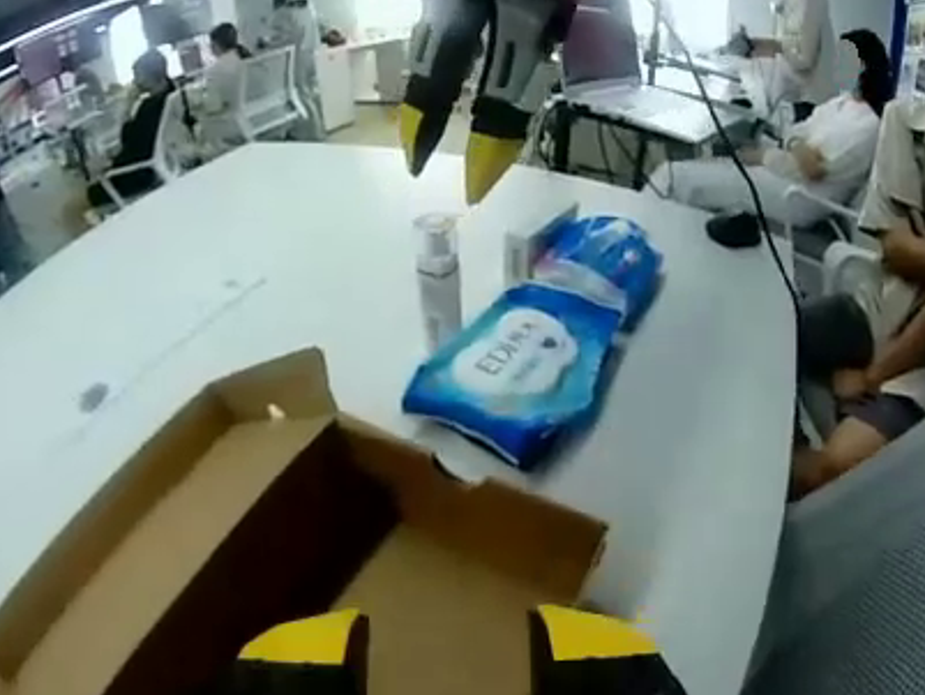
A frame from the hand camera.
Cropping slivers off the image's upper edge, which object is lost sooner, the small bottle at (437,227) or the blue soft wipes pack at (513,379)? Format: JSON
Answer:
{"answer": "the small bottle"}
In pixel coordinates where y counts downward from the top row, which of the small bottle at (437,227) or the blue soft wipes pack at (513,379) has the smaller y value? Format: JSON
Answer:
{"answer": "the small bottle"}
